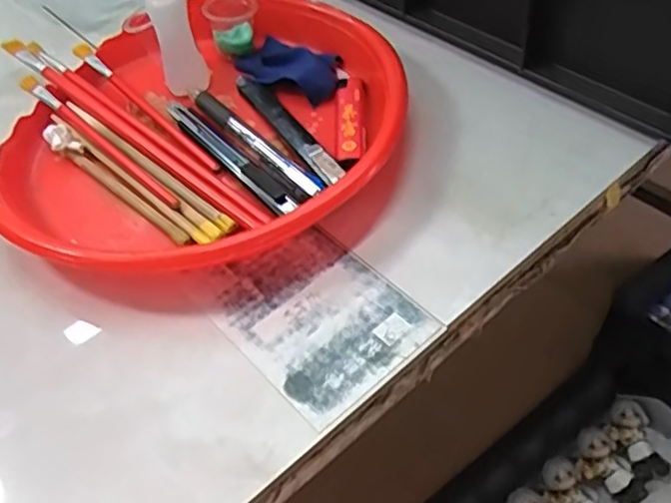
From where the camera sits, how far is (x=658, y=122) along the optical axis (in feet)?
1.26

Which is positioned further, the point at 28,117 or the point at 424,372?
the point at 28,117

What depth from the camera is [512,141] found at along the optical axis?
0.40 metres

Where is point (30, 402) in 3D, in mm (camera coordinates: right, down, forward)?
(-144, 71, 310)

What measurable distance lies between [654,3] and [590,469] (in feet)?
1.11

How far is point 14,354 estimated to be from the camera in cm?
32.6

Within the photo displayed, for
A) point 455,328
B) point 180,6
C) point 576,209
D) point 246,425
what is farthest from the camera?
point 180,6

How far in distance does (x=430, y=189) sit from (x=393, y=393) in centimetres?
12.6

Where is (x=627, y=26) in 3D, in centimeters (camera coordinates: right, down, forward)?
(16.9, -13.0, 38.1)

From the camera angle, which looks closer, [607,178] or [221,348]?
[221,348]

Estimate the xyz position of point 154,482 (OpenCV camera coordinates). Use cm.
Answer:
(-7.7, 9.9, 28.1)

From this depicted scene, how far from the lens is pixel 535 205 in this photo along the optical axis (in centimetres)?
36.6

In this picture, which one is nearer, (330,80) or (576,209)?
(576,209)

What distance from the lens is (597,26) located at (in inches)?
15.57

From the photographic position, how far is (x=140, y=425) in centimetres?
30.1

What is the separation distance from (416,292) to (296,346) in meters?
0.07

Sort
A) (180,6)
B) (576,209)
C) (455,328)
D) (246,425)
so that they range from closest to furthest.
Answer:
(246,425)
(455,328)
(576,209)
(180,6)

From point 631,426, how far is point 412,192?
0.30 meters

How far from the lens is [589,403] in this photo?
508mm

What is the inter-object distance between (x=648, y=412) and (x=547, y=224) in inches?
10.63

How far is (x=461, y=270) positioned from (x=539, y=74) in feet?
0.54

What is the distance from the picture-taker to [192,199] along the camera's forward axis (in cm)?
37.4

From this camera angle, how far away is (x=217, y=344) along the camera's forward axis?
325mm
